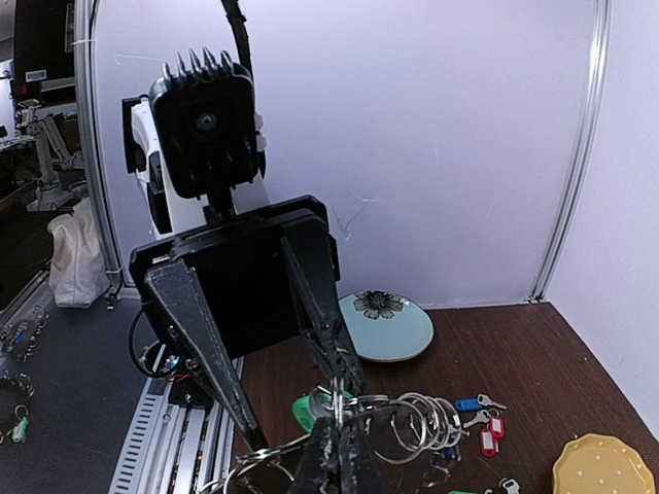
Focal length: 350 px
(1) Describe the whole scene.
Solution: A black robot gripper reaches over a dark brown wooden surface with metal loops, keys with coloured tags and two plates on it. Pale panels in metal frames stand behind and to the right. On the left are a metal rail, a dark surface with a white cloth bag, and other equipment in the background.
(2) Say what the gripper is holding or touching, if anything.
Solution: The gripper is at a tangle of silvery metal rings or wire loops.
(3) Need depth of the spot at pixel (188,167) from the camera.
Solution: Around 12.3 cm
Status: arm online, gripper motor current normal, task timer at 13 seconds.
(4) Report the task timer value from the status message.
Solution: 13 seconds
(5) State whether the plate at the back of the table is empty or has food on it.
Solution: The plate is empty.
(6) Farther one, the spot at pixel (583,308) or the spot at pixel (619,82)?
Solution: The spot at pixel (583,308)
